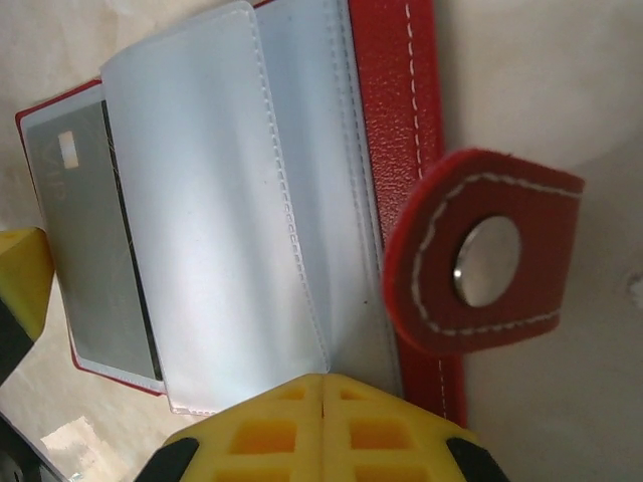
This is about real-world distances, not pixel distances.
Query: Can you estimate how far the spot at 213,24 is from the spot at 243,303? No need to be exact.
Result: The distance of the spot at 243,303 from the spot at 213,24 is about 6 cm.
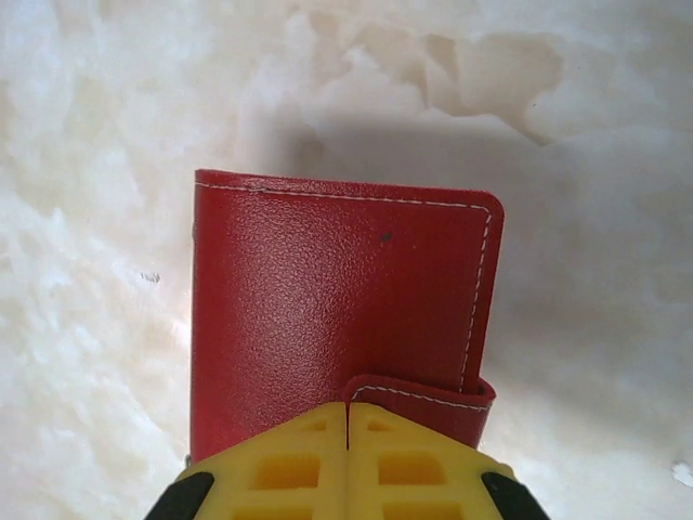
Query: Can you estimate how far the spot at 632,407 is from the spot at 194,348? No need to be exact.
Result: The distance of the spot at 194,348 from the spot at 632,407 is about 13 cm.
